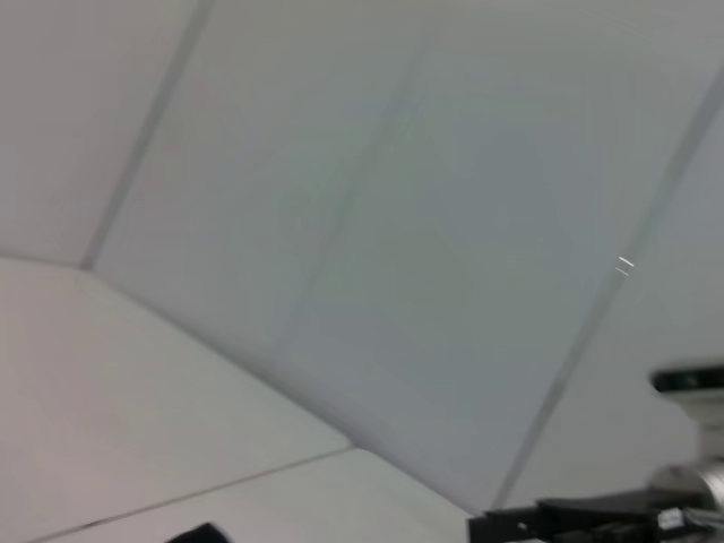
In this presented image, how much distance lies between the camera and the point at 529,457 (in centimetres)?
88.8

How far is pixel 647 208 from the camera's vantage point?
33.67 inches

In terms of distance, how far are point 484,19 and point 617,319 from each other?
44.3 centimetres

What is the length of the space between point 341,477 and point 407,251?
0.325m

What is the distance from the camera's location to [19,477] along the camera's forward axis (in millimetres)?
532

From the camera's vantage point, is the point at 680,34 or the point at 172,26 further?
the point at 172,26

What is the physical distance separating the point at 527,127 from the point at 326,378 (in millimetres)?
448

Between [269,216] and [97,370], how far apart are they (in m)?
0.368

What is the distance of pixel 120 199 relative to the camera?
1.152 meters

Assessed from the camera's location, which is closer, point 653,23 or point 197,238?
point 653,23

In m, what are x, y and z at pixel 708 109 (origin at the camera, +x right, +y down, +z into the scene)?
(0.426, -0.201, 0.838)

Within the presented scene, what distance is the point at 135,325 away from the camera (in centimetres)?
101.4

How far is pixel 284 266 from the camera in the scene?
1.042 m

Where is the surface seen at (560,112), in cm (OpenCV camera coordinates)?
(26.8, -21.3, 90.4)

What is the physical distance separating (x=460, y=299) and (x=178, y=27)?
2.051 feet

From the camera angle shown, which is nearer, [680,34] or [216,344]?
[680,34]

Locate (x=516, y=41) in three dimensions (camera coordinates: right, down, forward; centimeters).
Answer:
(21.7, -31.6, 93.5)

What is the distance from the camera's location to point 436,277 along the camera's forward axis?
0.951m

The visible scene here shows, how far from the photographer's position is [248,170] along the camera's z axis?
1.076 m

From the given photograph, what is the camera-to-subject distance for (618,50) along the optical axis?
0.884 metres

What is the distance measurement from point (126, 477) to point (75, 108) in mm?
629
